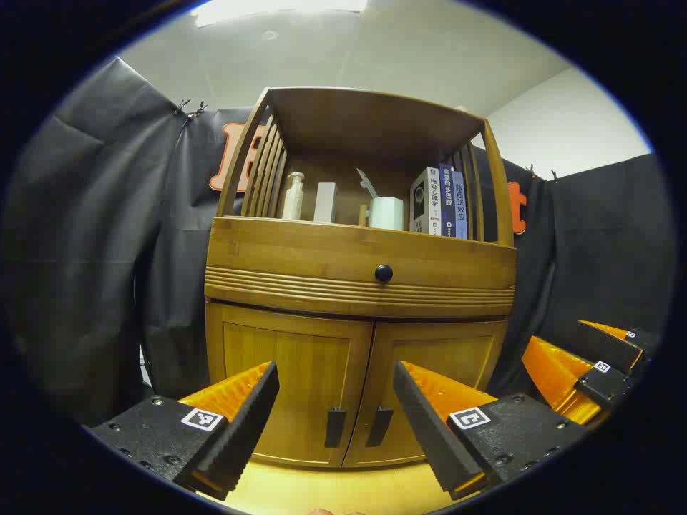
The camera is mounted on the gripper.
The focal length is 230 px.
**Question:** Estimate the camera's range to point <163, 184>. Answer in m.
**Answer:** It's about 0.558m away.

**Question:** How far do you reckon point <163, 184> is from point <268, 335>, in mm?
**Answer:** About 697mm.

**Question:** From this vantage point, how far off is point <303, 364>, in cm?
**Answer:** Approximately 29.7cm.

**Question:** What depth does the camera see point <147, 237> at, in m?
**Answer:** 0.487m from the camera.

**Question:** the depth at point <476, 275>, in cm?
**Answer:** Estimated at 31.3cm.

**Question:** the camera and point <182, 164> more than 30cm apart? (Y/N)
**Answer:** Y

